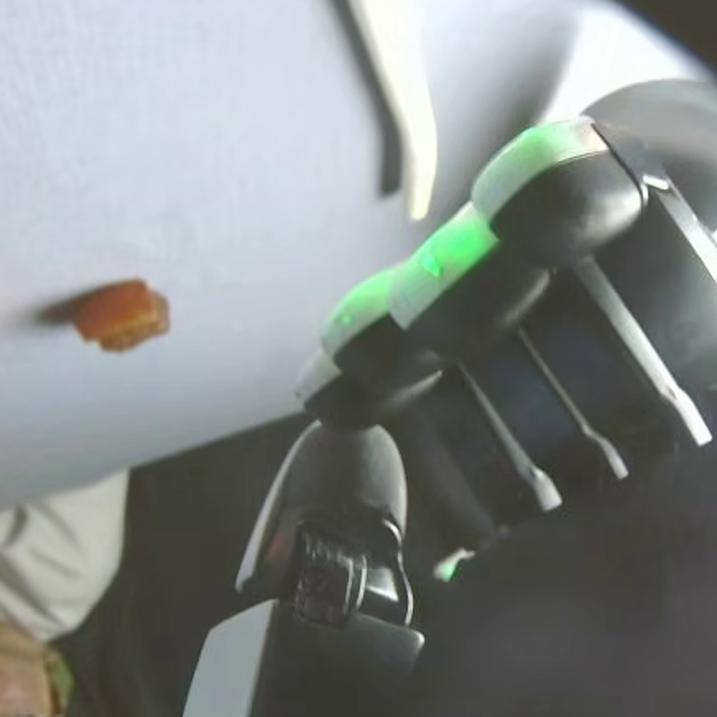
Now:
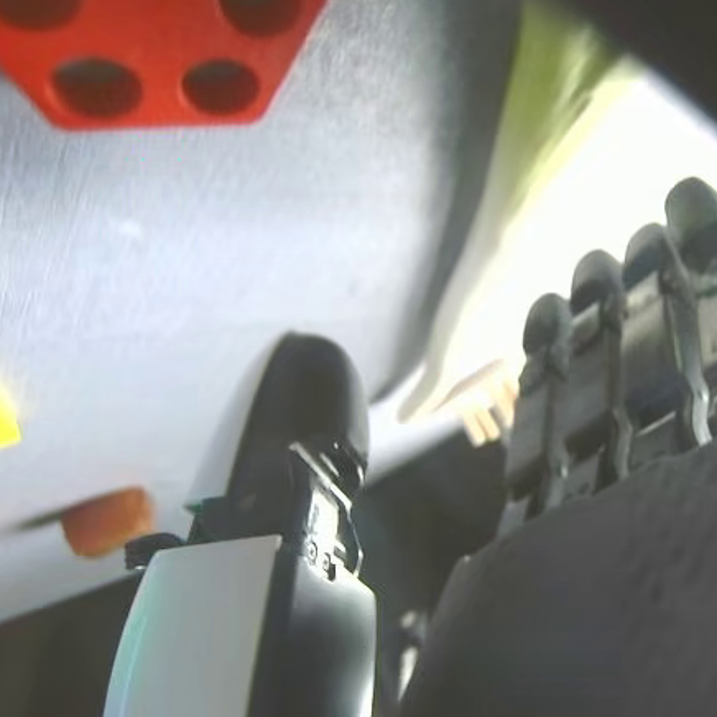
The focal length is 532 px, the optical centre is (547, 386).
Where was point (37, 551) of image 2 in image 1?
[95, 367]
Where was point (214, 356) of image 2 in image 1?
[64, 27]
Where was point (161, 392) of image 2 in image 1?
[40, 93]
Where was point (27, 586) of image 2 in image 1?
[127, 420]
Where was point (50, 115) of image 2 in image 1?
out of view
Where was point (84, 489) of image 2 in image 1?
[75, 271]
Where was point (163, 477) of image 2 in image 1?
[165, 273]
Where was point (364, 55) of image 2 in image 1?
out of view
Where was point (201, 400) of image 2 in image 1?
[110, 125]
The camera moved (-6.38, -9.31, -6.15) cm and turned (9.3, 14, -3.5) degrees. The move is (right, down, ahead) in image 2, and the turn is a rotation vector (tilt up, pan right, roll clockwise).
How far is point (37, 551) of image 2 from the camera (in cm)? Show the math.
Same point in image 1: (95, 367)
Lens distortion: too large to triangulate
Depth ≈ 35.0 cm
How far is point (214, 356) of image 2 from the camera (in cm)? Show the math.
Same point in image 1: (64, 27)
Lens distortion: too large to triangulate
Depth ≈ 20.8 cm
